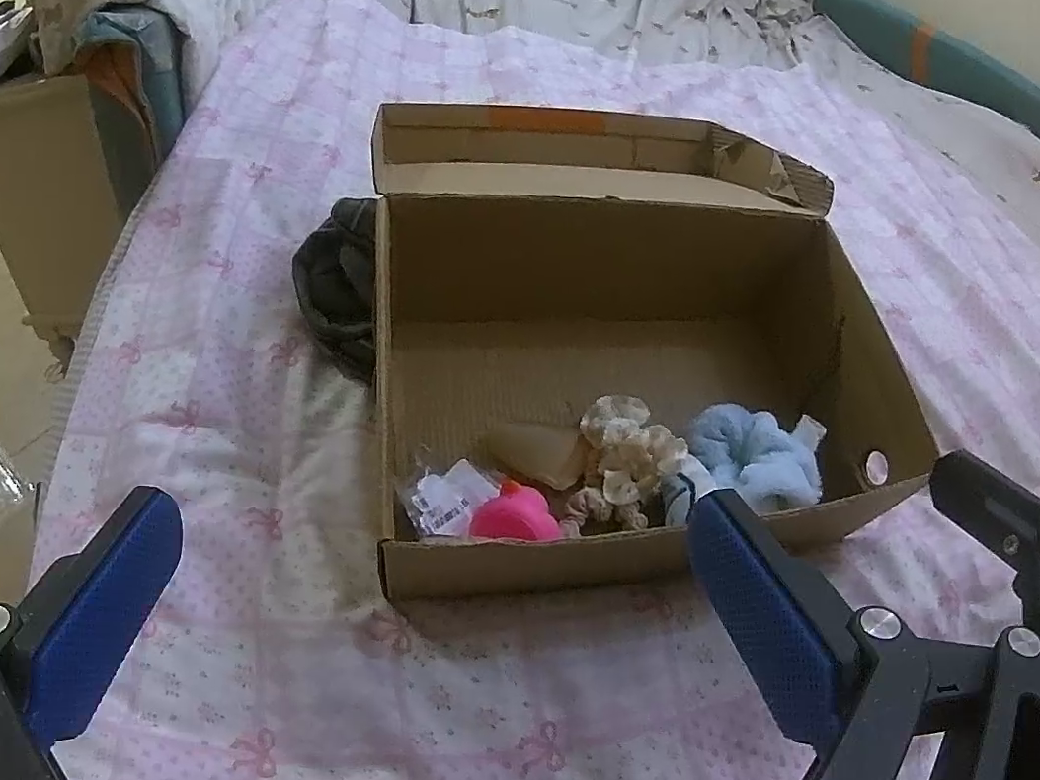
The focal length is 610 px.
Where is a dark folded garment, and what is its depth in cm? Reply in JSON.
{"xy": [334, 281], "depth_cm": 39.6}
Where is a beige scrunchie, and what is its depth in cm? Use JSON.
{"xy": [622, 442], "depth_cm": 29.6}
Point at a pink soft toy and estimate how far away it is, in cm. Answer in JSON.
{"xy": [516, 512], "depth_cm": 26.5}
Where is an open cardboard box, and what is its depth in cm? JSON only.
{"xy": [639, 273], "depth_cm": 35.7}
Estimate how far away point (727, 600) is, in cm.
8.9
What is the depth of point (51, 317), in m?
0.935
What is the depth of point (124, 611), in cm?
8.3
